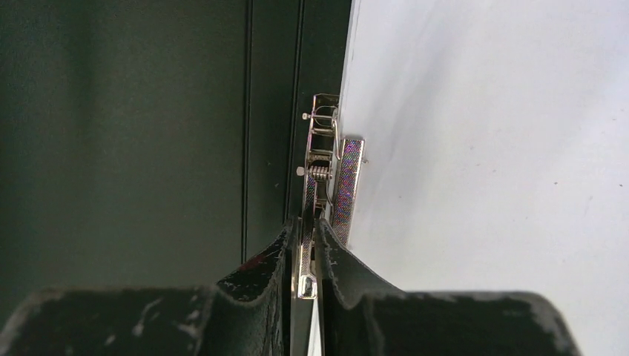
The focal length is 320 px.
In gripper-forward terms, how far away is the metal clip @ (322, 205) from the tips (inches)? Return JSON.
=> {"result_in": 0.3}
